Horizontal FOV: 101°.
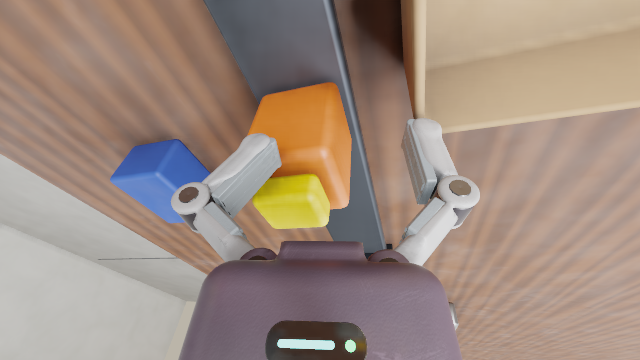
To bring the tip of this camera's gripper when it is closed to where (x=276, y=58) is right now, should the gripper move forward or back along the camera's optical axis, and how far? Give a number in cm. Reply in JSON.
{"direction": "forward", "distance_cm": 2.4}

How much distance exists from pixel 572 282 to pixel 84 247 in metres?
4.172

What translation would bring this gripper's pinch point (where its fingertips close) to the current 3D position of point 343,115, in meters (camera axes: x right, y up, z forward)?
(0.010, 0.018, 0.036)

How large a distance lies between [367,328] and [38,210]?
11.437ft

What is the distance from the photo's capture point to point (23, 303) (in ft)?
9.319

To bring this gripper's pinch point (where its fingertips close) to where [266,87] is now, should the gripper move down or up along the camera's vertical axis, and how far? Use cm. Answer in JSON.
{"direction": "up", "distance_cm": 3.5}

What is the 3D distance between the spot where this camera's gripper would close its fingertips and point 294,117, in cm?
2.5

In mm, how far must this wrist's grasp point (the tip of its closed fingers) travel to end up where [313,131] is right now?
8

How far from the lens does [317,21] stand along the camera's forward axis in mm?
126

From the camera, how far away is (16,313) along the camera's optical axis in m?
2.783

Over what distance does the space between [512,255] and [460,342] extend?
661 millimetres

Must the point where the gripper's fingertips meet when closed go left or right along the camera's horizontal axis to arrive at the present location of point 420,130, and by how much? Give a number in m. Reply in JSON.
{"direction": "right", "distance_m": 0.036}

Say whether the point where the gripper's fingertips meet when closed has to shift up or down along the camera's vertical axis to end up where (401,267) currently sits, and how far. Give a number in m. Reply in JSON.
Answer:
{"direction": "down", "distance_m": 0.040}

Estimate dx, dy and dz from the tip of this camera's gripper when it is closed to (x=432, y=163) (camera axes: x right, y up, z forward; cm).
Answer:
(3.6, -1.4, -2.5)

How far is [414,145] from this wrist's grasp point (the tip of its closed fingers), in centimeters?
3.7

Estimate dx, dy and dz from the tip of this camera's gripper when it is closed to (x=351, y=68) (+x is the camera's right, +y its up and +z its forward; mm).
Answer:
(15, 45, 36)

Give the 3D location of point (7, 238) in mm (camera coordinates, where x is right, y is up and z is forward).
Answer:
(-3283, -615, 2773)

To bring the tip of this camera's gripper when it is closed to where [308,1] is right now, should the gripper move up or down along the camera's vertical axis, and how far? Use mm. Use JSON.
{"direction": "up", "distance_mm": 61}

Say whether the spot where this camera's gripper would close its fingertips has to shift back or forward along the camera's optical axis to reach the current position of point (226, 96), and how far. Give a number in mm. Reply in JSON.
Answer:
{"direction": "forward", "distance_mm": 61}

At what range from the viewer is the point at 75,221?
8.235ft
